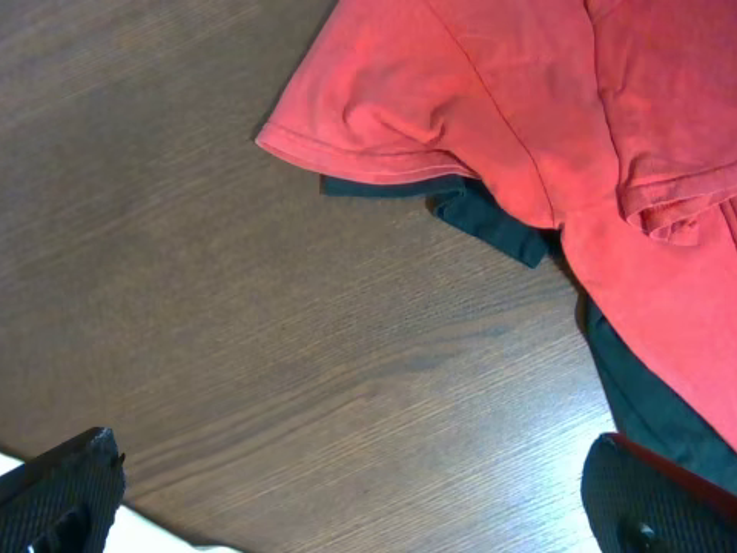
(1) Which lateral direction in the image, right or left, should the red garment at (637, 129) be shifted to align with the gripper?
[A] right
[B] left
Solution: B
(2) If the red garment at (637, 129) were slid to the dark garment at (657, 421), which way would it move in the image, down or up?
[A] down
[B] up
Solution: A
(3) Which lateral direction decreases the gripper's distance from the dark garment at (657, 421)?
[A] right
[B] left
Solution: A
